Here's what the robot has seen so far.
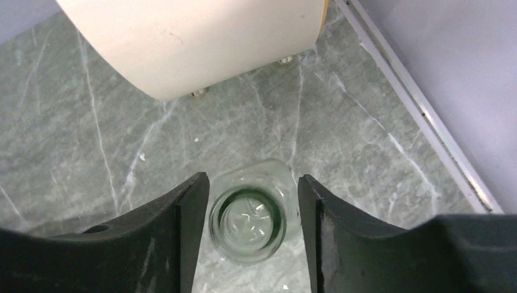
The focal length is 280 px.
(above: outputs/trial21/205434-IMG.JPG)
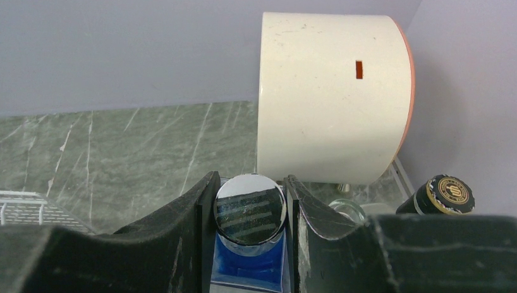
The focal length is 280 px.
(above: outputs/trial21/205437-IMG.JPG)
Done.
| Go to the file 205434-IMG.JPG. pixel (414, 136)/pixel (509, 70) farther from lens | Pixel (414, 136) |
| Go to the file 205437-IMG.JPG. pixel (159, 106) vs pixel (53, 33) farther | Pixel (159, 106) |
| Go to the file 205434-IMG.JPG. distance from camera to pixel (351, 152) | 35.7 cm |
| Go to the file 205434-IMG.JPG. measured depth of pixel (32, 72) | 39.5 cm |
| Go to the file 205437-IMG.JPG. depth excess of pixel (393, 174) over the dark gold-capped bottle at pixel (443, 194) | 34.5 cm |
